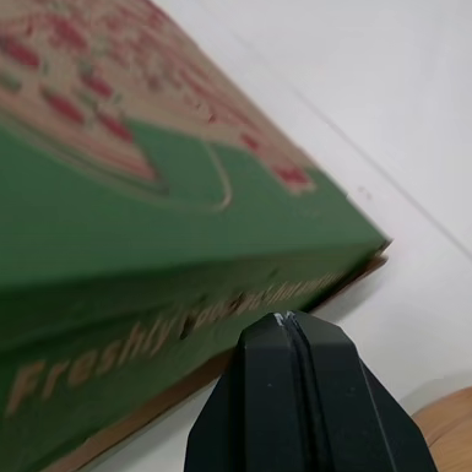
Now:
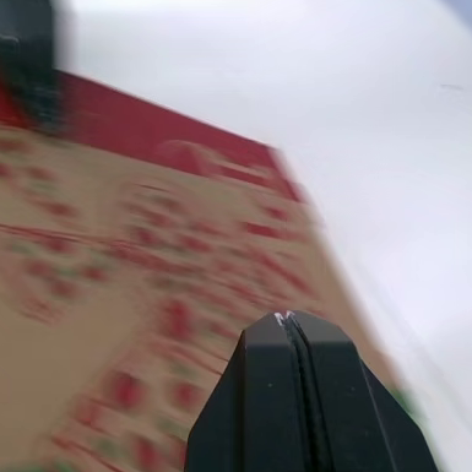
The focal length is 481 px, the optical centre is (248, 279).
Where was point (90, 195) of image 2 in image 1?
out of view
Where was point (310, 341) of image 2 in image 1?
on the gripper
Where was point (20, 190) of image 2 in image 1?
out of view
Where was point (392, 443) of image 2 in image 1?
on the gripper
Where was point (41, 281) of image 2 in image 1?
out of view
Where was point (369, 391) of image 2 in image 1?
on the gripper
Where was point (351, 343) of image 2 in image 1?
on the gripper
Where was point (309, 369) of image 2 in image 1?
on the gripper
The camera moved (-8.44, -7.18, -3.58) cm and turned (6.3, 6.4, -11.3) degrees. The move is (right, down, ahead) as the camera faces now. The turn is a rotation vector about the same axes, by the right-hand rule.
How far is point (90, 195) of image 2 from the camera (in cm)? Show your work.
In image 1: out of view, so can't triangulate
Depth by eye ≈ 17.9 cm
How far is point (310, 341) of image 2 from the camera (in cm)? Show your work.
In image 1: it moves with the camera, so can't triangulate
Depth by eye ≈ 7.6 cm
